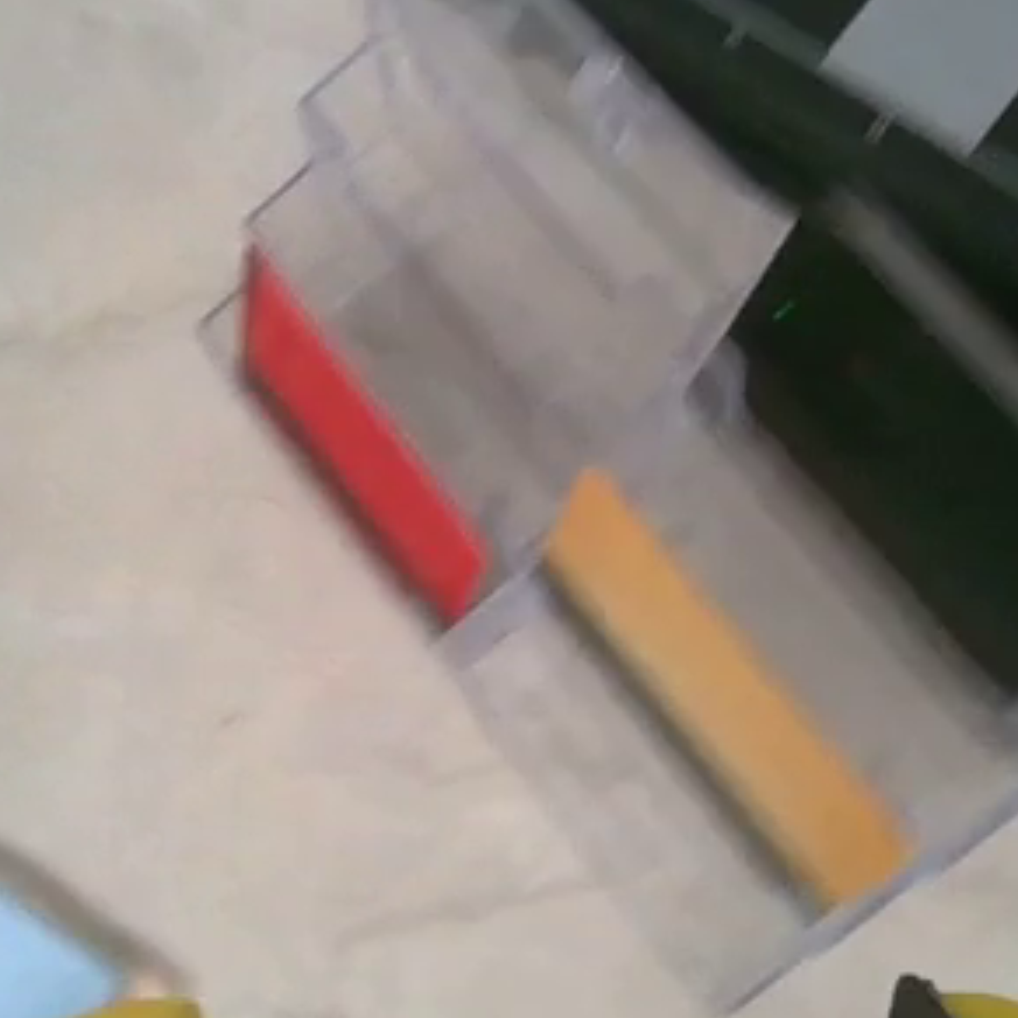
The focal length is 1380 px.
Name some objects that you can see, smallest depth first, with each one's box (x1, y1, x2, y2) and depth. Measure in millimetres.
1. orange block: [546, 469, 913, 906], 256 mm
2. red block: [241, 248, 490, 623], 314 mm

